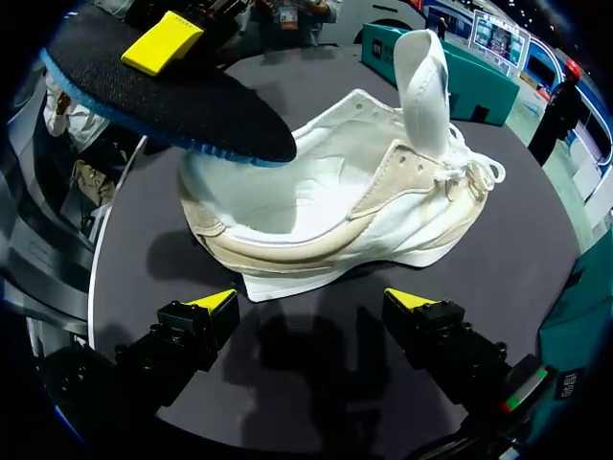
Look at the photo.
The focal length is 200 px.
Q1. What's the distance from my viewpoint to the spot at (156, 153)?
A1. 29.8 centimeters.

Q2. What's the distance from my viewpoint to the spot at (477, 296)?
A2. 14.3 centimeters.

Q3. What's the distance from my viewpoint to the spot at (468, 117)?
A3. 29.1 centimeters.

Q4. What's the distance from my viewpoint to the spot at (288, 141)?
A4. 10.9 centimeters.

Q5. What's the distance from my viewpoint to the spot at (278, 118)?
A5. 11.2 centimeters.

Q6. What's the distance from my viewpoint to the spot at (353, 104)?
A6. 11.1 centimeters.

